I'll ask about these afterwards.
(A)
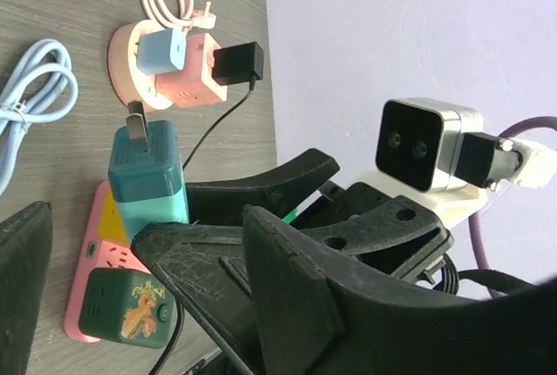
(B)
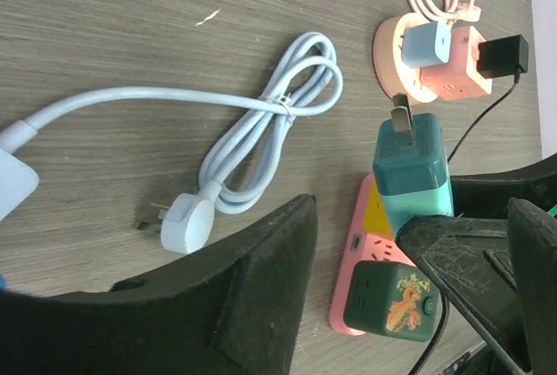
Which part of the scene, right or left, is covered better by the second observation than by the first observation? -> Left.
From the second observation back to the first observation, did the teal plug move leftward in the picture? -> Yes.
